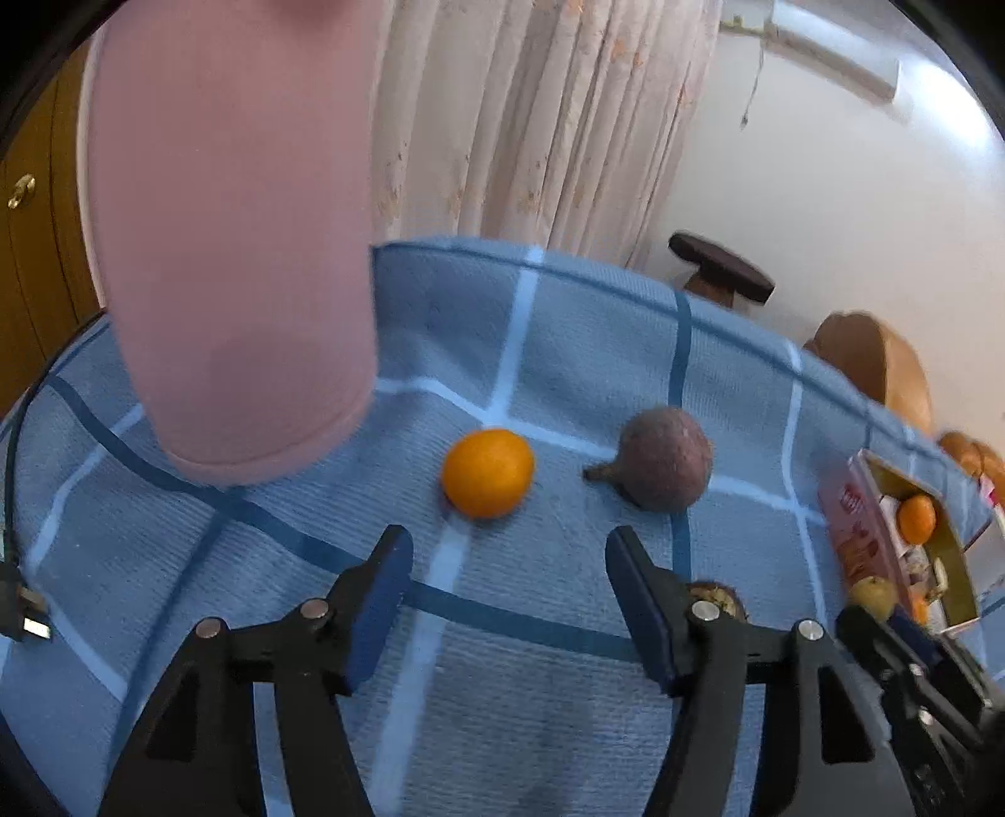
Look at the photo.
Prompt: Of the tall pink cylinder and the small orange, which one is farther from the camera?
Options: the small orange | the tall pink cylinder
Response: the small orange

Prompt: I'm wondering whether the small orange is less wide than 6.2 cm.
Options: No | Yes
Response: Yes

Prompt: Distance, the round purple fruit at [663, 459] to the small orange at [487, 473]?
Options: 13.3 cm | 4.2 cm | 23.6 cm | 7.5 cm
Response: 7.5 cm

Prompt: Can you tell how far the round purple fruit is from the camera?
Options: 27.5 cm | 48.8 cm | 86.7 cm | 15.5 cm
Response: 15.5 cm

